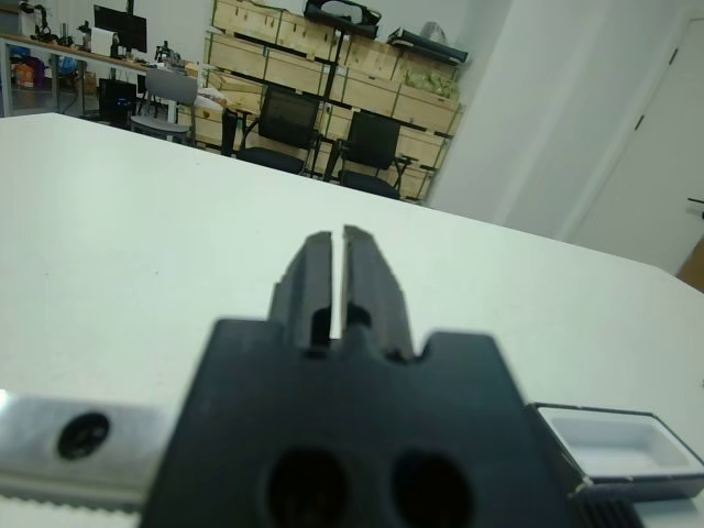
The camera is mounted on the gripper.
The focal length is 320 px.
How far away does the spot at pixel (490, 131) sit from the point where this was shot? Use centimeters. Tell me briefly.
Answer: The range from the camera to the spot at pixel (490, 131) is 247.4 centimeters.
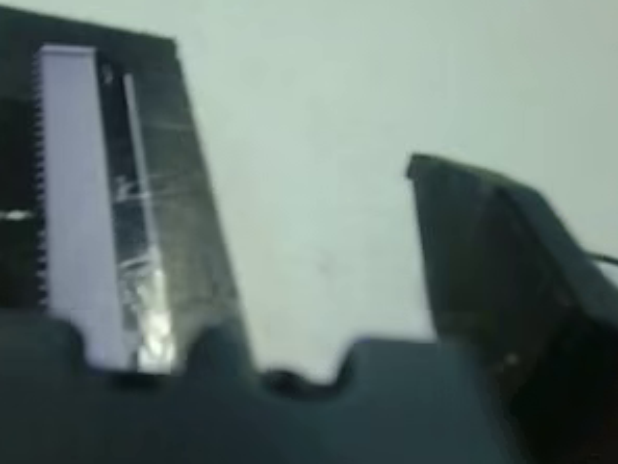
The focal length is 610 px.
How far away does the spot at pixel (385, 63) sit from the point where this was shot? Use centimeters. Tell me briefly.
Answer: The range from the camera to the spot at pixel (385, 63) is 25.4 centimeters.
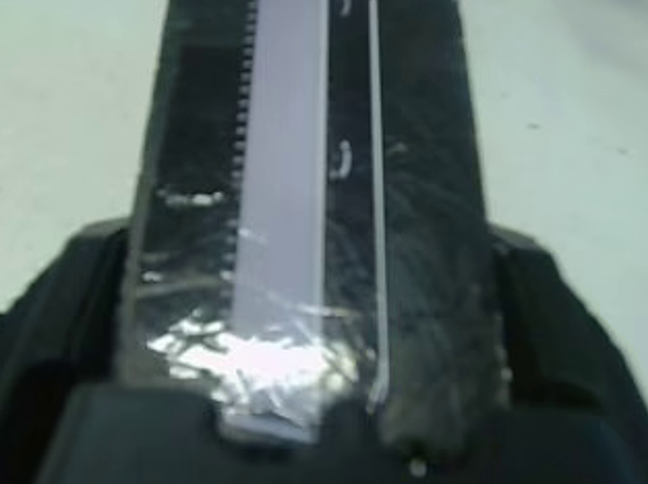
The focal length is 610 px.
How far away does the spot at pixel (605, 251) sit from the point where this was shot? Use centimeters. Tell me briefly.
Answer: The range from the camera to the spot at pixel (605, 251) is 18.5 centimeters.
